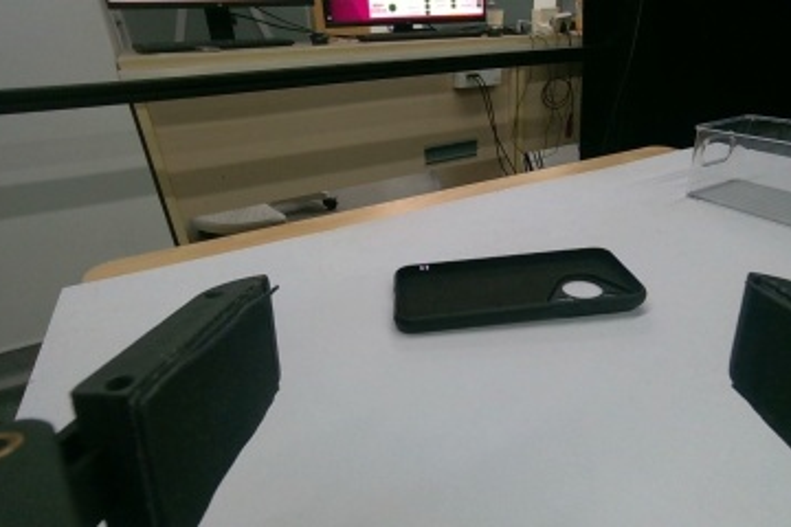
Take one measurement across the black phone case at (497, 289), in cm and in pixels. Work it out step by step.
True size ≈ 16.7 cm
Edge pixels: (396, 300), (633, 276)
Apparent size = √((633 - 396)² + (300 - 276)²) = 238 px
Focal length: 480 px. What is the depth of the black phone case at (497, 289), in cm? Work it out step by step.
Depth = focal length · true size / apparent size = 480 · 16.7 / 238 = 33.7 cm
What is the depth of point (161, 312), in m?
0.331
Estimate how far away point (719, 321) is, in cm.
29.9
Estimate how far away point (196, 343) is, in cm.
6.7
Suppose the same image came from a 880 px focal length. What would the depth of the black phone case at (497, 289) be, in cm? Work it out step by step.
Depth = focal length · true size / apparent size = 880 · 16.7 / 238 = 61.7 cm
